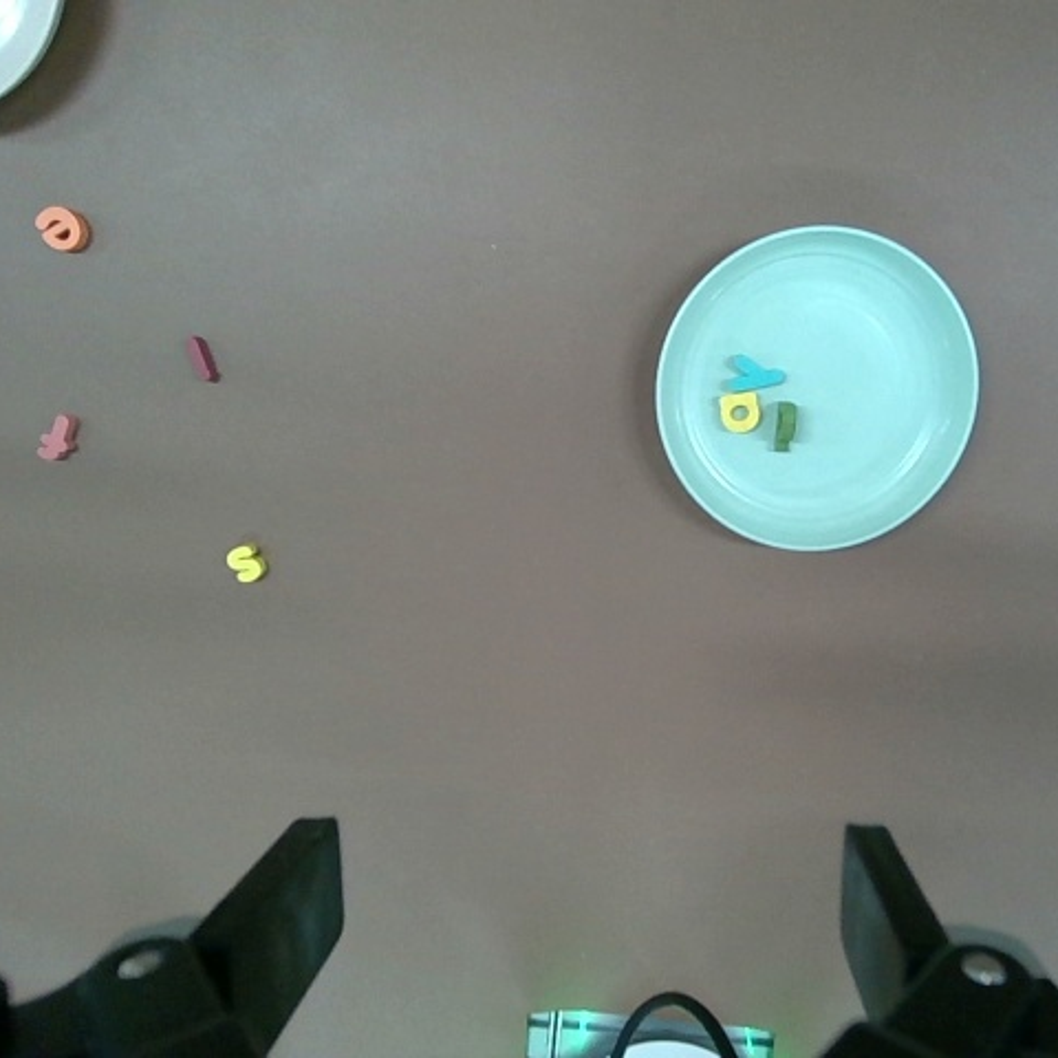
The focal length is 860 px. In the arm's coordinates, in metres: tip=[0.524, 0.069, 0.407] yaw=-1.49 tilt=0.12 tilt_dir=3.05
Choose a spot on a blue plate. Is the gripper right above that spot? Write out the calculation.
Blue plate: at (834, 307)
Going straight down, the gripper lands at: (644, 480)
Offset right in the picture ≈ 0.120 m
Offset up in the picture ≈ 0.110 m
Picture right, in the arm's axes = (cos(yaw), sin(yaw)) = (cos(-1.49), sin(-1.49)) = (0.081, -0.997)
Picture up, in the arm's axes = (-sin(yaw), cos(yaw)) = (0.997, 0.081)
Move = offset right * picture right + offset up * picture up = 0.120 * (0.081, -0.997) + 0.110 * (0.997, 0.081) = (0.119, -0.111) m
Goal = tip + move = (0.524, 0.069) + (0.119, -0.111) = (0.643, -0.042) m
Length of the move = sqrt(0.119^2 + (-0.111)^2) = 0.163 m
Lined up (within 0.02 m)? 0.163 >= 0.02, so no
